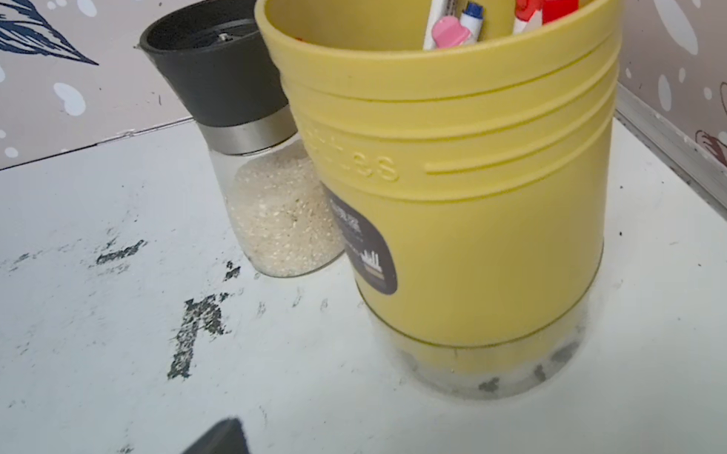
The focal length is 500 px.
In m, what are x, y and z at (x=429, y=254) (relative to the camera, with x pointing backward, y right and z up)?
(-0.155, 0.021, -0.008)

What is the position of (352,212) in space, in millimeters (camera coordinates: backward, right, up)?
(-163, -2, 5)

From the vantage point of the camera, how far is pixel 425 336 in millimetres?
186

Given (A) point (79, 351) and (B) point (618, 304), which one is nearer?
(B) point (618, 304)

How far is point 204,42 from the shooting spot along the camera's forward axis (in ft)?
0.807

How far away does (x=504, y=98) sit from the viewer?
4.55 inches

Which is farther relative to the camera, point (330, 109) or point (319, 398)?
point (319, 398)

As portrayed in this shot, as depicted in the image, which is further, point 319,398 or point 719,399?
point 319,398

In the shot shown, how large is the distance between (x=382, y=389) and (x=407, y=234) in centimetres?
10.6

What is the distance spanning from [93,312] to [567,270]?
261 millimetres

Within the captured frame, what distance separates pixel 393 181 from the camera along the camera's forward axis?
5.48 inches

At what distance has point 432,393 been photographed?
227 mm

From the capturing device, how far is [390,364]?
9.57 inches

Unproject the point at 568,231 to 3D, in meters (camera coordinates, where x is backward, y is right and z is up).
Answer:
(-0.153, 0.067, -0.002)

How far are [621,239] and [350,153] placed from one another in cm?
17.8

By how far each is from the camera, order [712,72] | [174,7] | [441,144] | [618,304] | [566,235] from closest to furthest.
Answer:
[441,144]
[566,235]
[618,304]
[712,72]
[174,7]

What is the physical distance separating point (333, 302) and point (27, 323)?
6.52 inches

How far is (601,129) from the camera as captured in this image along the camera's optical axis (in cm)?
13.6

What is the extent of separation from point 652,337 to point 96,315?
0.287 metres

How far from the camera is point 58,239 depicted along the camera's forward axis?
0.380 m

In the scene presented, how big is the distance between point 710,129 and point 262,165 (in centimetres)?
31.8

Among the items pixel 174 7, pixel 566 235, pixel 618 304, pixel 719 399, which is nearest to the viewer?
pixel 566 235

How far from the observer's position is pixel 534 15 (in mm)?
179
